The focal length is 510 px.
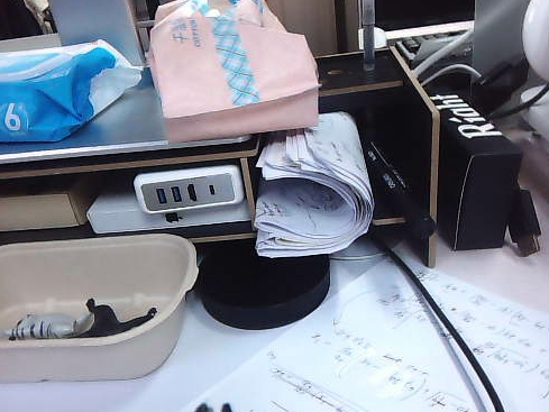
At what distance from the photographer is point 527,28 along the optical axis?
1.418ft

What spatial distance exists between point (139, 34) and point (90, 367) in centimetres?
31.5

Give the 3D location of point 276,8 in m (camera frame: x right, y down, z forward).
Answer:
(0.002, -0.196, 0.510)

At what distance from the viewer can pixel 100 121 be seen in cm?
40.0

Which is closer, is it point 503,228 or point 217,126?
point 217,126

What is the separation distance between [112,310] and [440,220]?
26.3 cm

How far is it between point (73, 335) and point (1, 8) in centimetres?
332.0

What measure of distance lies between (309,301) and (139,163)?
15.3cm

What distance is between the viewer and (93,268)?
0.389 meters

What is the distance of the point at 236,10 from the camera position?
36.8 cm

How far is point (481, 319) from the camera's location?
335 millimetres

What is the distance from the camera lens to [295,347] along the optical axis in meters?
0.328

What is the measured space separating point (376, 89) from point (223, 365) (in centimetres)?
25.0

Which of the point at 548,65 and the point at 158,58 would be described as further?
the point at 548,65

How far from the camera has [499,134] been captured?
38.6 cm

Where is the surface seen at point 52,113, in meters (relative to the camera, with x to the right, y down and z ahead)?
(-0.159, -0.066, 0.365)

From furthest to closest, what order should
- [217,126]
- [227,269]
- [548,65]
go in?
[548,65] > [227,269] > [217,126]

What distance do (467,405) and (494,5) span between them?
1.397ft

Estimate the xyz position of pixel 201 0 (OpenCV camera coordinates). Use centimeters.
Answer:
(-5.6, -15.9, 39.7)

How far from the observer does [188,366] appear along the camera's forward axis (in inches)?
12.83

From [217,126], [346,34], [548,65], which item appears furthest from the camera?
[346,34]

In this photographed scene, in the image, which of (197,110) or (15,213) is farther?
(15,213)

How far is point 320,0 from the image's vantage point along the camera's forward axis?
51.1 cm
